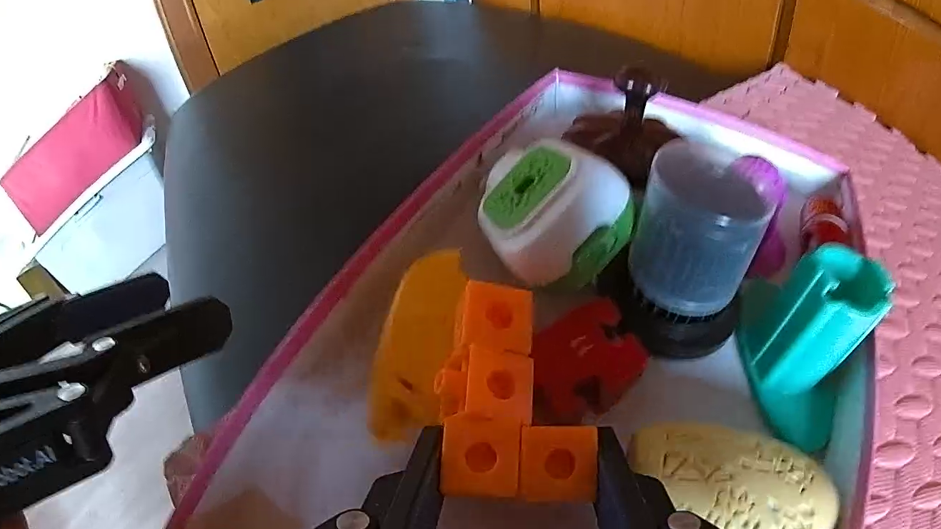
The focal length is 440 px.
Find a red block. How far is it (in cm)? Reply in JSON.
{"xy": [588, 363], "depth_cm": 14.1}
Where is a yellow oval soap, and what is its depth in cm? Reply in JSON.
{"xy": [762, 491], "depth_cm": 10.2}
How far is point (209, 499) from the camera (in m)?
0.111
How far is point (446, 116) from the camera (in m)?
0.336
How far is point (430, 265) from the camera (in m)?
0.149
